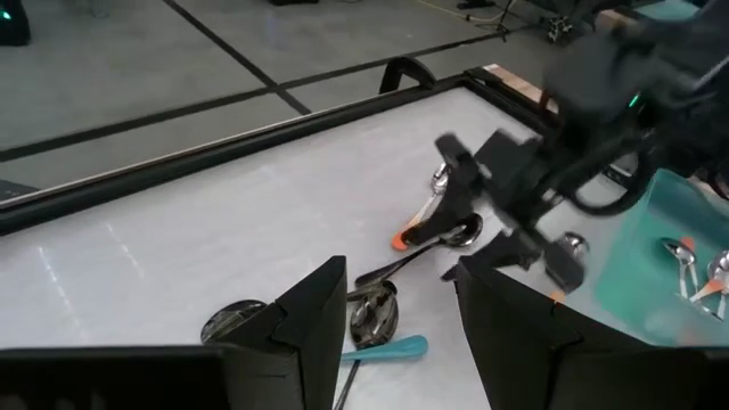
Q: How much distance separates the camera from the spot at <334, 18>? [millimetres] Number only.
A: 3188
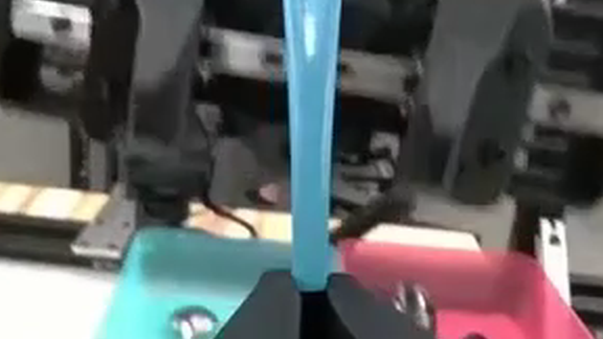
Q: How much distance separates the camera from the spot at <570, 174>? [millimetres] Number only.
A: 188
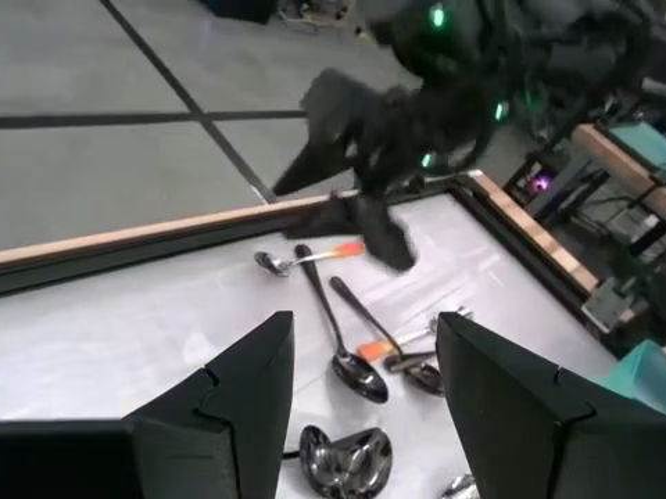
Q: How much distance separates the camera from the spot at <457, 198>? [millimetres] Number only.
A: 780
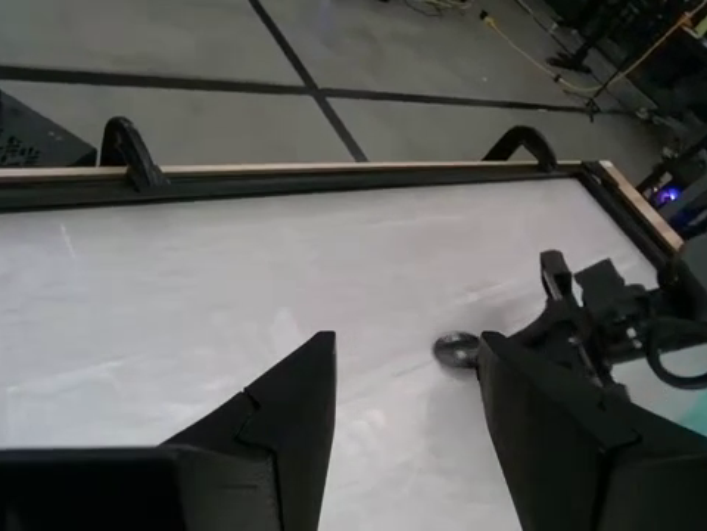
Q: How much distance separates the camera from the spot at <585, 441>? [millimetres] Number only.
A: 63
